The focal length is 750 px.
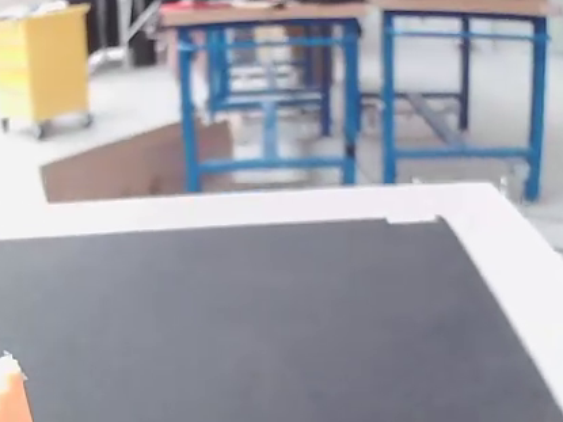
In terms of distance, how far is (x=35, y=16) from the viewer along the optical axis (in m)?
4.639

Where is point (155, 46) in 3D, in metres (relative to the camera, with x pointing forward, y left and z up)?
(7.578, 1.321, 1.739)

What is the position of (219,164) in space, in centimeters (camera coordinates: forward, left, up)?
(337.9, 28.1, 21.0)

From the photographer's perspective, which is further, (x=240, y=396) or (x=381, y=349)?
(x=381, y=349)

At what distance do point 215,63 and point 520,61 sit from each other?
3.997 m

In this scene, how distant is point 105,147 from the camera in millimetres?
3272

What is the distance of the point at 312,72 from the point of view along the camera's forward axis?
480.4 cm

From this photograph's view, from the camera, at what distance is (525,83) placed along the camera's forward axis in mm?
6107

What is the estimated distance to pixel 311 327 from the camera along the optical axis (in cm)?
71.3

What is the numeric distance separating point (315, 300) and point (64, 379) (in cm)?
27.5

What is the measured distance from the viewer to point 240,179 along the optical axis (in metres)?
3.693

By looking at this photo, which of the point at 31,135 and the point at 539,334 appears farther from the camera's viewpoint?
the point at 31,135

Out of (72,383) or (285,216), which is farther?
(285,216)

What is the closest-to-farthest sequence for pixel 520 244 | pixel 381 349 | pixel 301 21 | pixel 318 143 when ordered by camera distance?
pixel 381 349 → pixel 520 244 → pixel 301 21 → pixel 318 143

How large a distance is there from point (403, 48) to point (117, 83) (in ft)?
8.752

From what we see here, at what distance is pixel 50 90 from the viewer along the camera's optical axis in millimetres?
4874

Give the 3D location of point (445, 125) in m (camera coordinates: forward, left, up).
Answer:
(3.937, -0.881, 0.469)

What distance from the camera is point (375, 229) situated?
96.2 cm

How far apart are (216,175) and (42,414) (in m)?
3.126

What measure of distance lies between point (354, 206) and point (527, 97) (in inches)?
193.10

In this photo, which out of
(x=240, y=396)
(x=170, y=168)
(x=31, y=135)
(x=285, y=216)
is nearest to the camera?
(x=240, y=396)

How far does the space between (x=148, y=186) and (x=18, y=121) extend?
206.1 cm

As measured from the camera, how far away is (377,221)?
3.246 ft
